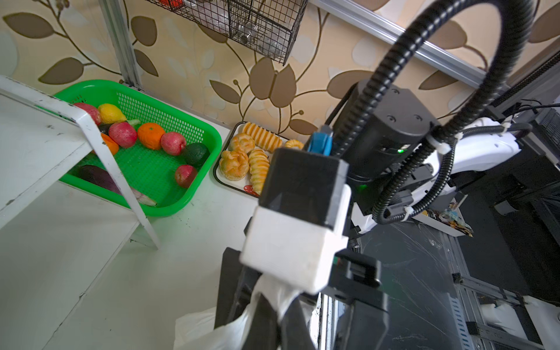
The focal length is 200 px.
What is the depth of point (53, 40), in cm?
44.7
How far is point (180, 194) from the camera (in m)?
0.502
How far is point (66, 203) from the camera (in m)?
0.287
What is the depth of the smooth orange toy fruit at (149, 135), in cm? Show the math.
Actual span: about 6.4 cm
Edge pixels: (147, 147), (153, 123)
Span in the image = sqrt((153 - 147)^2 + (147 - 123)^2) = 25 px
Distance = focal length * actual span / span in the image = 200 * 6.4 / 25 = 51.2 cm
